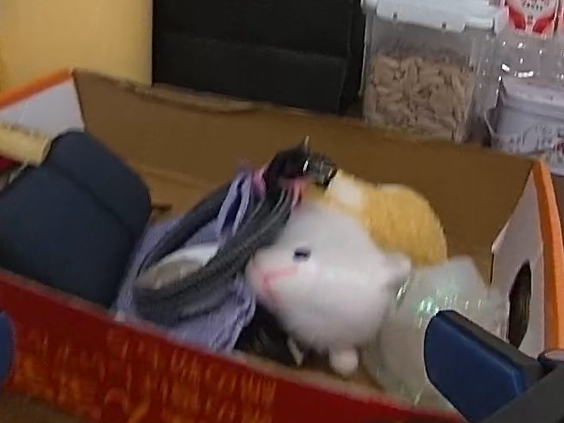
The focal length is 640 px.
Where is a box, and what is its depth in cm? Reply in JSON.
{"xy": [562, 128], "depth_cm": 49.1}
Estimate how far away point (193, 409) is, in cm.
20.0
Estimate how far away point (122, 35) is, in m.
0.514
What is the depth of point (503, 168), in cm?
34.9
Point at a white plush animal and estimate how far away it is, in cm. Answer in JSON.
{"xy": [330, 286], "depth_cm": 24.4}
